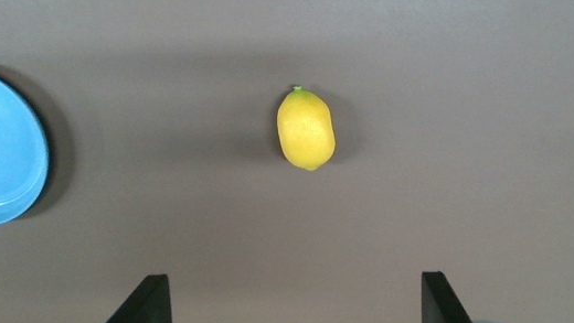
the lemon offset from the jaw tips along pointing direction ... 28.4 cm
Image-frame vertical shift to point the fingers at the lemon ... Up
